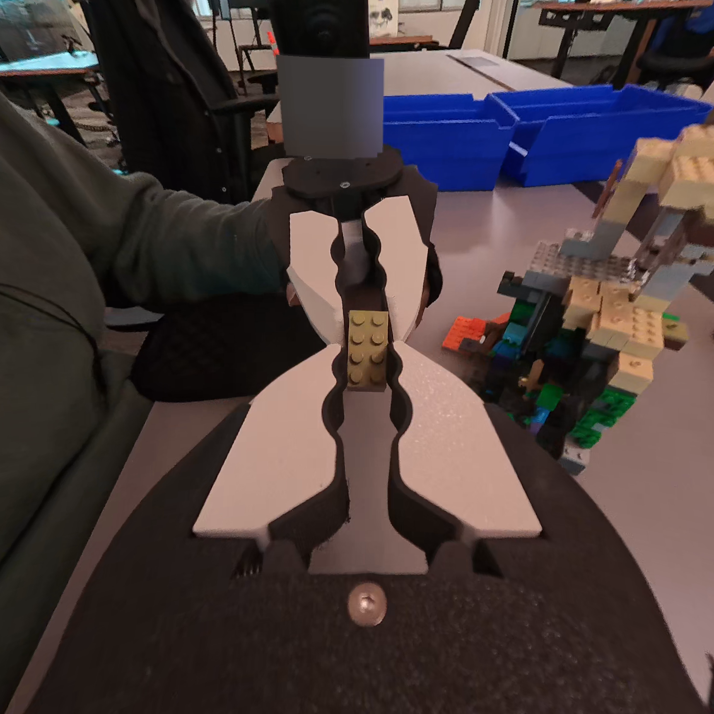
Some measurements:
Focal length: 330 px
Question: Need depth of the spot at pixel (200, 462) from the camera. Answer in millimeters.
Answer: 77mm

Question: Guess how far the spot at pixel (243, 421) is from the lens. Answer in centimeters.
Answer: 8.9cm

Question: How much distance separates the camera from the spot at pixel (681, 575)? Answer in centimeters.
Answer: 18.0cm

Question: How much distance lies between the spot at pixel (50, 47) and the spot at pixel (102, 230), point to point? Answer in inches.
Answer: 217.3in

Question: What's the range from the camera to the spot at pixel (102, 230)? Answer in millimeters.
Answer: 328mm

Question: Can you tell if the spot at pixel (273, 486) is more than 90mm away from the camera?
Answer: no

